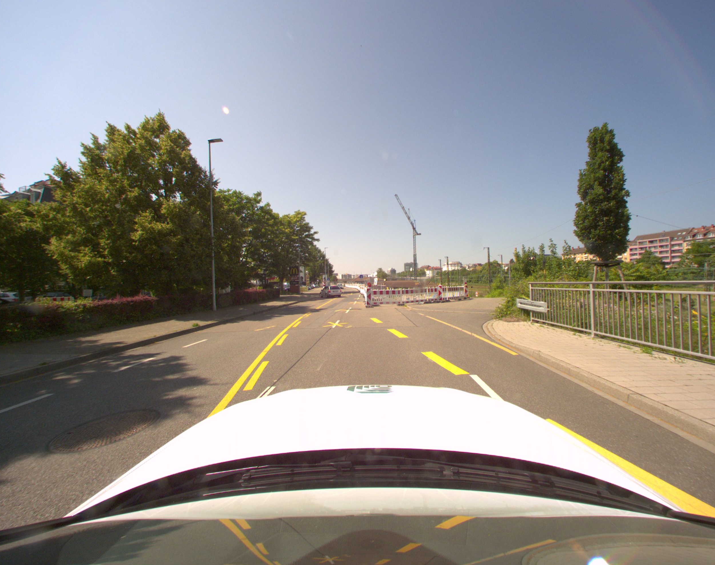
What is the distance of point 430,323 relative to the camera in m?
9.81

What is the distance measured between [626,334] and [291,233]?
4176 cm

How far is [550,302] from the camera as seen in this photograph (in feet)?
26.1

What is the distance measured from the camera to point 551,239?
19.9 meters

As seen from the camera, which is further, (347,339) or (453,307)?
(453,307)

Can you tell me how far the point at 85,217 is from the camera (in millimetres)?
13392

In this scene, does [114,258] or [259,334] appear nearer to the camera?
[259,334]

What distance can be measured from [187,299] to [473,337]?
46.5 ft

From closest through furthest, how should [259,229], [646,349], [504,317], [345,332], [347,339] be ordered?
1. [646,349]
2. [347,339]
3. [345,332]
4. [504,317]
5. [259,229]

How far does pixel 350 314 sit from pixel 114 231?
11729mm

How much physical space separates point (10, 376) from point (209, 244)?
1256 cm

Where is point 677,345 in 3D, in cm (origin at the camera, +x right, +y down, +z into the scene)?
(559, 110, 466)

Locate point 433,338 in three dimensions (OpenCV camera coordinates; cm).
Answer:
(196, 143, 707)

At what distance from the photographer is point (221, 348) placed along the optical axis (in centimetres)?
693

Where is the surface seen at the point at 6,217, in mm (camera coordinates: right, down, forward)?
(-9434, -1713, 7716)

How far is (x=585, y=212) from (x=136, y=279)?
2044 centimetres

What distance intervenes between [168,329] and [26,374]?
4939 mm

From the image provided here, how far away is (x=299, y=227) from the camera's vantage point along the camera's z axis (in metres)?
44.5

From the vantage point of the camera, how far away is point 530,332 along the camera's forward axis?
721 cm

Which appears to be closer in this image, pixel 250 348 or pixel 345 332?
pixel 250 348

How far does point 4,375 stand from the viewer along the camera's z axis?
5.04 metres

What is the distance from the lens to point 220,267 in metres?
18.8

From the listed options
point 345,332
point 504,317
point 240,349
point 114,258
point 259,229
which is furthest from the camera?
point 259,229
